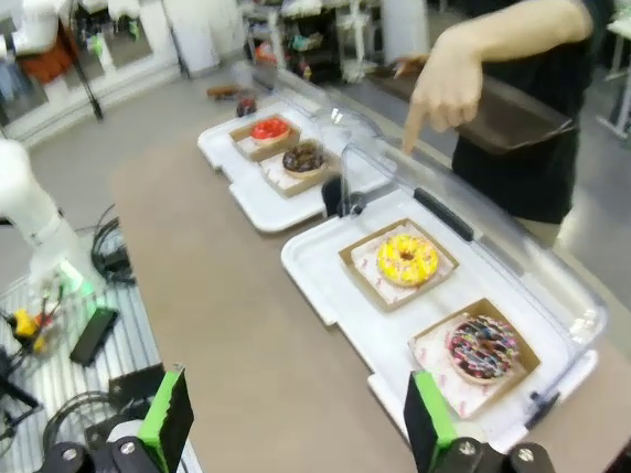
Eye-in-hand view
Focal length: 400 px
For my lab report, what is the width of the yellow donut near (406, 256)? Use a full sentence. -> The width across the yellow donut near (406, 256) works out to 92 millimeters.
